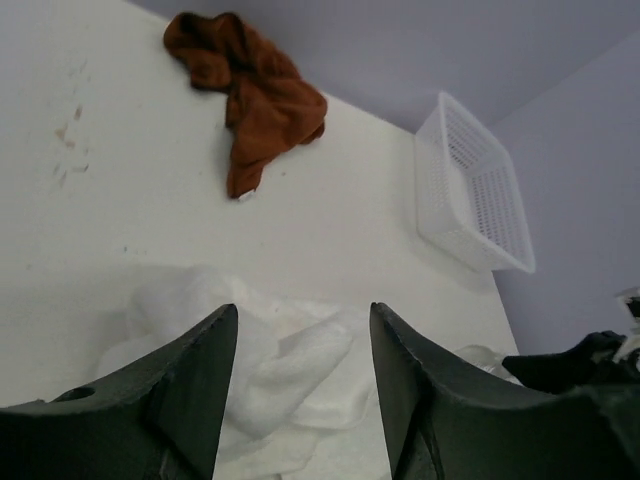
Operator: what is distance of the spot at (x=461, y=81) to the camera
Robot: Around 0.772 metres.
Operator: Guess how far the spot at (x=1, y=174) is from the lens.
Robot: Around 0.335 metres.
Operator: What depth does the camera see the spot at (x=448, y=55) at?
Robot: Around 0.703 metres.
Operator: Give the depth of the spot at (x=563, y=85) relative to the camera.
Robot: Around 0.833 metres.
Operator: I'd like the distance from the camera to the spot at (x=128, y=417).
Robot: Around 0.061 metres.
